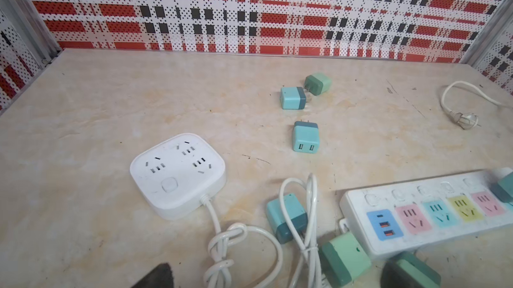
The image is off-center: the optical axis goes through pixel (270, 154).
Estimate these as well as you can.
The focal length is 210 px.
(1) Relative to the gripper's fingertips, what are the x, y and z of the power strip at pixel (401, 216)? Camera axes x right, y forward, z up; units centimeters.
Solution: (15.5, 17.1, -2.1)
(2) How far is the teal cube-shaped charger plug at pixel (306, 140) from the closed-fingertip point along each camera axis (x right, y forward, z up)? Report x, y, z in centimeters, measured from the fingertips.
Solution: (4.9, 24.7, 7.2)
